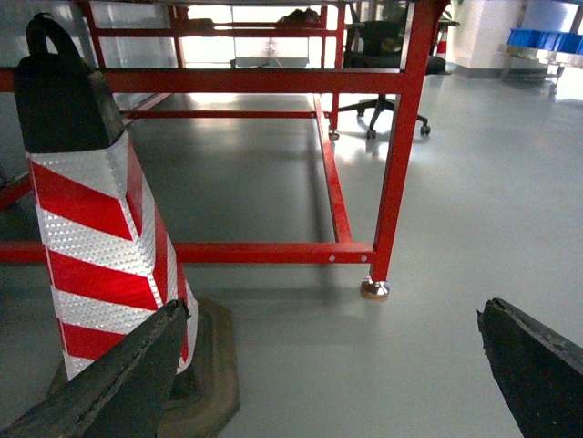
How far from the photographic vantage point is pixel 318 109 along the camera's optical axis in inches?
83.80

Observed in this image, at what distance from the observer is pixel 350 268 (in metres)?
1.099

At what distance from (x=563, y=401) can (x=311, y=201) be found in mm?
1390

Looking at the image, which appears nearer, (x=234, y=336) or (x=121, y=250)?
(x=121, y=250)

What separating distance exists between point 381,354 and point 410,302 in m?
0.204

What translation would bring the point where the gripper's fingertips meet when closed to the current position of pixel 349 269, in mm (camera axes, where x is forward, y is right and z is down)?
(993, 145, 107)

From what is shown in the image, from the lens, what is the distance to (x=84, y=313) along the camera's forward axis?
569 mm

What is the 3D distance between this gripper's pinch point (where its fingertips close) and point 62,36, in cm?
51.8

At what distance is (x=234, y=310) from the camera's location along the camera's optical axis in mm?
941

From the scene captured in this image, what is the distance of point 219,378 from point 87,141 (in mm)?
507

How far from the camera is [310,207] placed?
1410 mm

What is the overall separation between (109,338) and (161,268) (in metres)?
0.140

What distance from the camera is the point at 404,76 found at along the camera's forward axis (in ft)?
2.219

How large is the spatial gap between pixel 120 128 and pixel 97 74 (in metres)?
0.079

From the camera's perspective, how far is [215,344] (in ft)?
2.636

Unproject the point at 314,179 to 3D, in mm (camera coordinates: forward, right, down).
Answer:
(1641, 75, -211)

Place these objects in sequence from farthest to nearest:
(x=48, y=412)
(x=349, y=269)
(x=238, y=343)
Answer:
1. (x=349, y=269)
2. (x=238, y=343)
3. (x=48, y=412)

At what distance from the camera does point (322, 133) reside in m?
1.725

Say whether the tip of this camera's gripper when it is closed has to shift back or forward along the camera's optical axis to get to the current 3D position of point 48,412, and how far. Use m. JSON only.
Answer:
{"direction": "back", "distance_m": 0.041}

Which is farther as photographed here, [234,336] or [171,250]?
[234,336]

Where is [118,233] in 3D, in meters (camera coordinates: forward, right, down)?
(0.530, -0.261, 0.010)

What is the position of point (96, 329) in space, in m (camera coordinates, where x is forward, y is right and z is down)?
(0.585, -0.325, 0.167)

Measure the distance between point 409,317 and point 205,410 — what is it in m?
0.533

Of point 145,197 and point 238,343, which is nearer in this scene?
point 145,197

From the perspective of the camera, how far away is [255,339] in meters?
0.856

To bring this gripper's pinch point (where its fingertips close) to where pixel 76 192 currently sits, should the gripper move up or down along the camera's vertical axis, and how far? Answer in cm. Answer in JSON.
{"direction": "up", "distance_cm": 6.9}

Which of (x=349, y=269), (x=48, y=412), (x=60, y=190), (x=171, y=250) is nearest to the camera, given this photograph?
(x=48, y=412)
